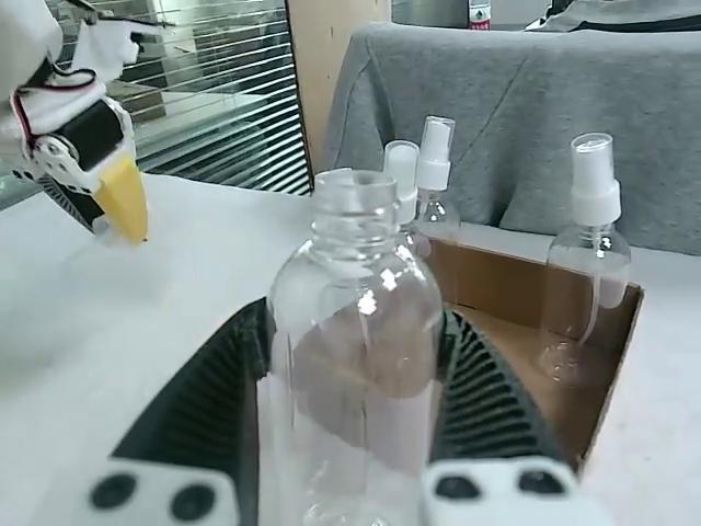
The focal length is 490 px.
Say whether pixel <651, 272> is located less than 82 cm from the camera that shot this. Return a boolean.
true
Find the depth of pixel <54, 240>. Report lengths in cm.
about 60.3 cm
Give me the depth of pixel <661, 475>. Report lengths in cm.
about 25.9 cm
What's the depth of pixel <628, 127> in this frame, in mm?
about 366 mm
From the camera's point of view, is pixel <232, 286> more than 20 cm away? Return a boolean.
true
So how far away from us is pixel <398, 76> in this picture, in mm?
about 449 mm
